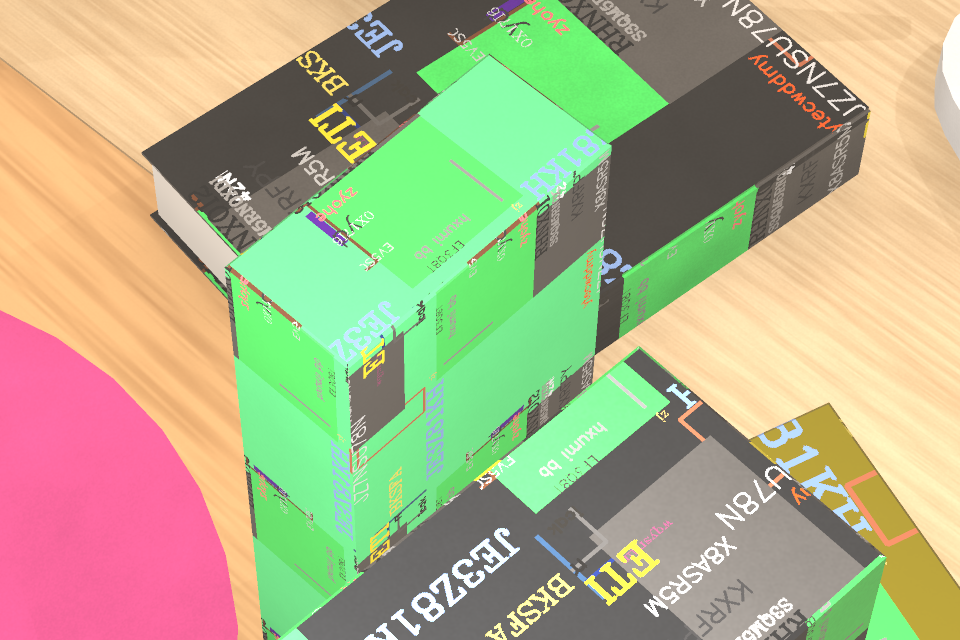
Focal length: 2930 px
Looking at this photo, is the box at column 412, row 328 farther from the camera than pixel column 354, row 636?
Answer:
yes
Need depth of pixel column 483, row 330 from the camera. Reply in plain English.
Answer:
Pixel column 483, row 330 sits about 0.665 m away.
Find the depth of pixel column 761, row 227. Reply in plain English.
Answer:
Somewhere near 0.858 m.
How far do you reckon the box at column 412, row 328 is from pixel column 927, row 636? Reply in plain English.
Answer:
About 0.128 m apart.
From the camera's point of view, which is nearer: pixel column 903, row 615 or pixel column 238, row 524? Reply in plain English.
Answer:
Pixel column 903, row 615 is nearer.
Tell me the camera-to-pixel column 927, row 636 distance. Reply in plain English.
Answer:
Estimated at 0.614 m.
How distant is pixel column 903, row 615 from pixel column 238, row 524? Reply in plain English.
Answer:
roughly 0.248 m
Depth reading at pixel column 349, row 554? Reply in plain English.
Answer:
Close to 0.692 m.
